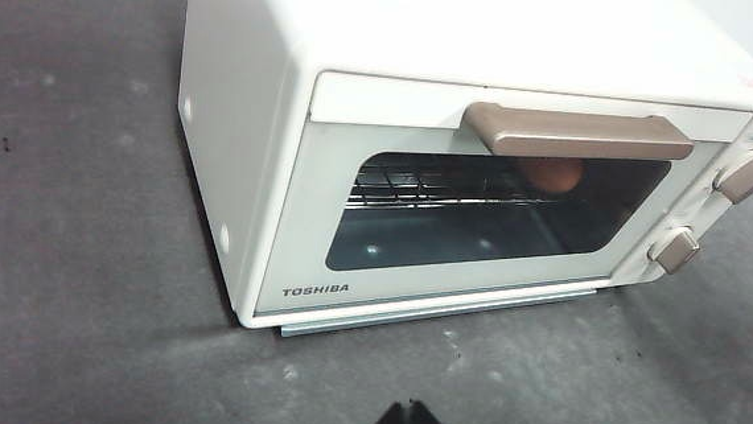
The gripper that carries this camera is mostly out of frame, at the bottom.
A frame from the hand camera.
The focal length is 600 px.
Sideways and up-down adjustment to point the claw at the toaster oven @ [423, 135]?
6 millimetres right, 34 millimetres up

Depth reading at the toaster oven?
~280 millimetres

